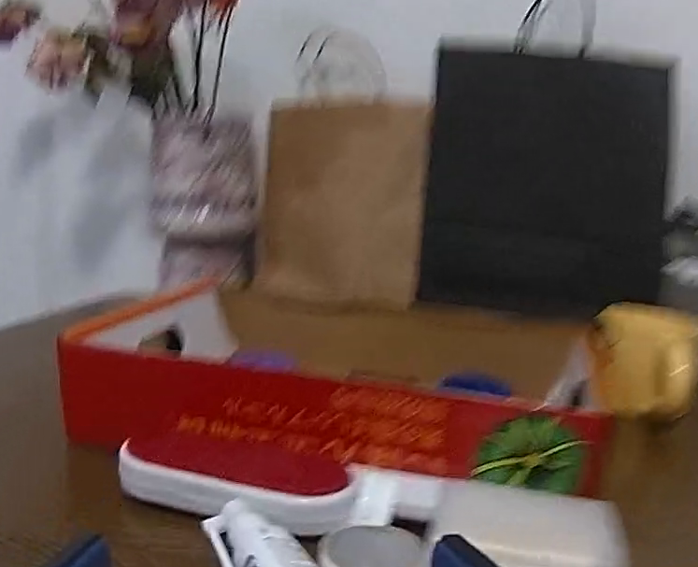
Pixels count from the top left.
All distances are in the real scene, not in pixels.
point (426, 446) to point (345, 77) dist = 59 cm
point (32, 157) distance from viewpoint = 101 cm
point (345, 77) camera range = 84 cm
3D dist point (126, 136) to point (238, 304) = 46 cm
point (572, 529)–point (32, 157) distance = 99 cm
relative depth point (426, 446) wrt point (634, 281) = -30 cm
